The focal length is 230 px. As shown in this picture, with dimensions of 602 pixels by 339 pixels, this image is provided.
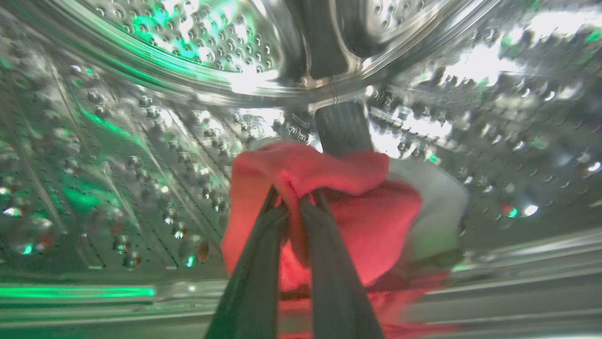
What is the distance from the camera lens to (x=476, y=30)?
0.862 feet

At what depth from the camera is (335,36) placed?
0.30 metres

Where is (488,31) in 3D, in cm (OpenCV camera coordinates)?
(21.7, -15.1, 25.5)

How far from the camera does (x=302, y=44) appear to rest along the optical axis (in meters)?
0.31

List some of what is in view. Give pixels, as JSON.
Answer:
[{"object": "red garment", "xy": [367, 221]}, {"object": "dark rib", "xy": [341, 127]}]

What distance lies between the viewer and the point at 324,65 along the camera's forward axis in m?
0.34

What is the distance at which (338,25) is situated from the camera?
0.29 metres

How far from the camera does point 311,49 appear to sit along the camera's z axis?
31.7cm

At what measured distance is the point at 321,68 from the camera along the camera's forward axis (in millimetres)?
338

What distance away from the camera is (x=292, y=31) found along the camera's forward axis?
0.30 meters
